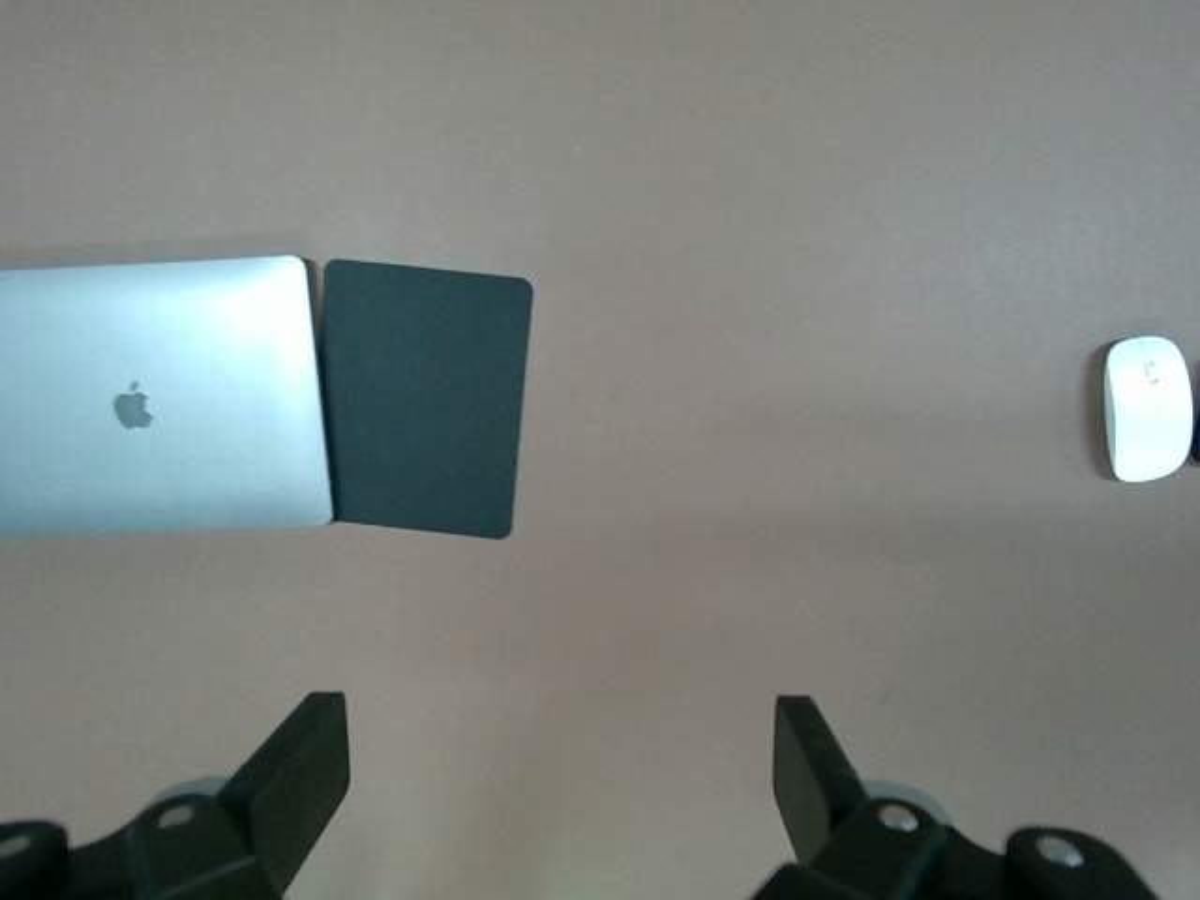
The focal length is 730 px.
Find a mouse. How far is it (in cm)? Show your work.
Pixel: (1146, 409)
Opposite edges: (1144, 336), (1153, 478)
Apparent span = √((1153 - 1144)² + (478 - 336)²) = 142 px
Actual span ≈ 10.9 cm
Distance = focal length · actual span / apparent span = 730 · 10.9 / 142 = 56.0 cm
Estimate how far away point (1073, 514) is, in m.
0.582
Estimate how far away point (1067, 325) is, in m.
0.558
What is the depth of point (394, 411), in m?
0.577
